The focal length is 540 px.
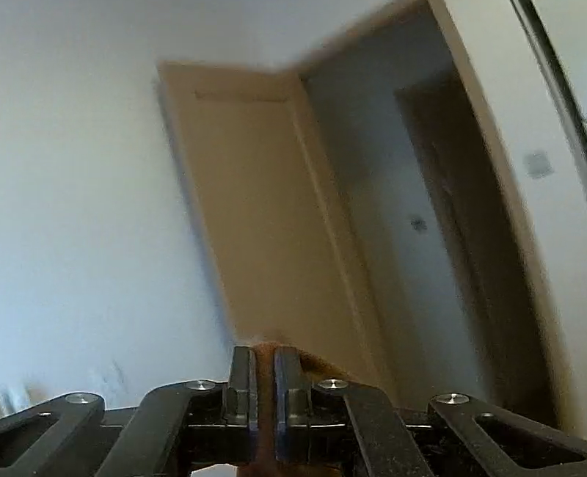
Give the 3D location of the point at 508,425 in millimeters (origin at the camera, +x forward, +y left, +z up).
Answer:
(79, -35, -30)

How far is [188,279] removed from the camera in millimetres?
2354

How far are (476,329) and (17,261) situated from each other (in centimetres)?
233.8

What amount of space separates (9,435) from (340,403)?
5.6cm

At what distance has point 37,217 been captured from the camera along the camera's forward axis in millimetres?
1926

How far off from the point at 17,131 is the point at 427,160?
6.822 ft

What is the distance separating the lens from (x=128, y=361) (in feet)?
6.593

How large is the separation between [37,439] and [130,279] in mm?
2168

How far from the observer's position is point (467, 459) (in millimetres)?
70

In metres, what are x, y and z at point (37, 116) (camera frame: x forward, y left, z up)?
(2.044, 1.061, 0.502)

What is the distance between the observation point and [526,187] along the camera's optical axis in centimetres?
219.7

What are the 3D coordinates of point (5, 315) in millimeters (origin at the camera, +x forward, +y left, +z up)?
(1712, 1006, -286)

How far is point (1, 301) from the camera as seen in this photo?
67.81 inches

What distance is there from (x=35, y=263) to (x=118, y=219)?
1.426ft

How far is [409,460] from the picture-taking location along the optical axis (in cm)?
7.0

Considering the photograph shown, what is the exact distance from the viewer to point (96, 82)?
7.545ft

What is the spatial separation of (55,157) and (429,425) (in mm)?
2236

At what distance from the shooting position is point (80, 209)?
2070 millimetres
